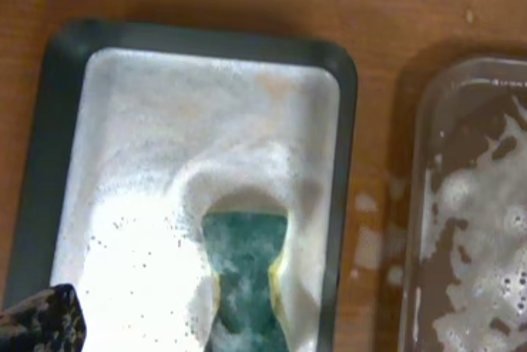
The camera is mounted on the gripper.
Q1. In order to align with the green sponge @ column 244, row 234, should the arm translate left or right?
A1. left

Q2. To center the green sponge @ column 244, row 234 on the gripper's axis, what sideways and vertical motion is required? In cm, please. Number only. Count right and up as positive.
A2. [-3.9, -9.3]

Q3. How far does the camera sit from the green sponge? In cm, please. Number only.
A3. 26.8

